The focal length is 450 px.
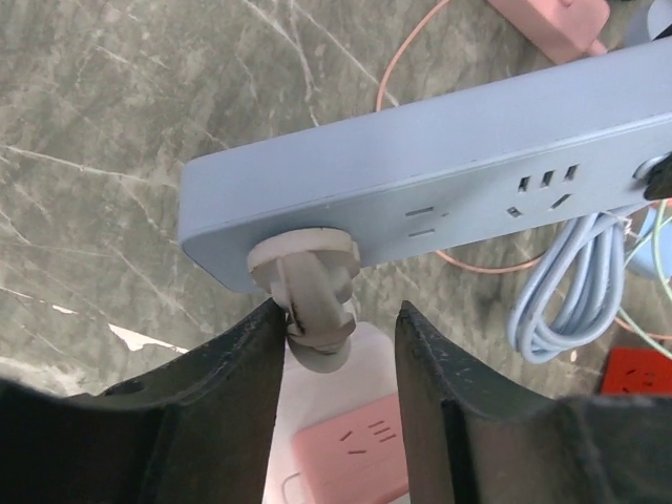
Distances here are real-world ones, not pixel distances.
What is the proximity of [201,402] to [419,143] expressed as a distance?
0.08 metres

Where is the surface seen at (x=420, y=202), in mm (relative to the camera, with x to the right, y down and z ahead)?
(22, -13, 117)

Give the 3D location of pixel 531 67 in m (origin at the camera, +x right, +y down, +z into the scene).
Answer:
(0.141, -0.133, 0.319)

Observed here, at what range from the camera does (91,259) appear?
25.3 centimetres

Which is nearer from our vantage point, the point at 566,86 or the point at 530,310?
the point at 566,86

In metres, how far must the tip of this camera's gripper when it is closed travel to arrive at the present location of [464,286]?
0.18

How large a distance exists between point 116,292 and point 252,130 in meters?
0.12

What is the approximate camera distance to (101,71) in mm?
255

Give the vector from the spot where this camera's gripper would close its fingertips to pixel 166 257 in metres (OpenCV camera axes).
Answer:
(-0.098, -0.015, 0.112)

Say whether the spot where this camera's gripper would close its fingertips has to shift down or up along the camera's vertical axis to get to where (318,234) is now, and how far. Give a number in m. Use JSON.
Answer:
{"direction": "up", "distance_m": 0.023}

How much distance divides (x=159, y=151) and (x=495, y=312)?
23.7 centimetres

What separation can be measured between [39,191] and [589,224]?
0.959 ft

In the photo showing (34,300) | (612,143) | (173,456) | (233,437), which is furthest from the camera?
(34,300)

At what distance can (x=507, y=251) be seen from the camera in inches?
12.27

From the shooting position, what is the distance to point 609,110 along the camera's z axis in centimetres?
10.6

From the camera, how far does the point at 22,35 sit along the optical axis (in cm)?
24.7

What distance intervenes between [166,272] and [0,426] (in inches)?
9.34

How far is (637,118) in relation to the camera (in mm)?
104

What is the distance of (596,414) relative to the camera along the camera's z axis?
3.2 cm

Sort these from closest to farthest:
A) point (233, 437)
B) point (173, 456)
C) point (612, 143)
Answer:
point (173, 456), point (233, 437), point (612, 143)

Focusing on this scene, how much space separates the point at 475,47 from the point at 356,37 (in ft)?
0.28

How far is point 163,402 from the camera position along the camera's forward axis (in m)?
0.07

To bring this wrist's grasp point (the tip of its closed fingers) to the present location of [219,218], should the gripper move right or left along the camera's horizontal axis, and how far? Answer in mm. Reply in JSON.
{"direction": "left", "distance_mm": 31}

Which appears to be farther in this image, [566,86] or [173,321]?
[173,321]

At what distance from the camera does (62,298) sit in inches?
9.81

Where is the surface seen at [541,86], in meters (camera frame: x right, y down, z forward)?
(0.053, -0.042, 0.113)

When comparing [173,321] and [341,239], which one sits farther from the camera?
[173,321]
